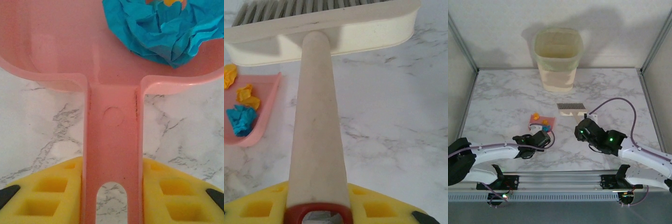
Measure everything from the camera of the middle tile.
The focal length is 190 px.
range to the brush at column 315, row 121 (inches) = 3.5
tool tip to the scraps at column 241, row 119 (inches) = 8.5
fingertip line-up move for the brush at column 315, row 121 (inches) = left 0.1, up 1.3
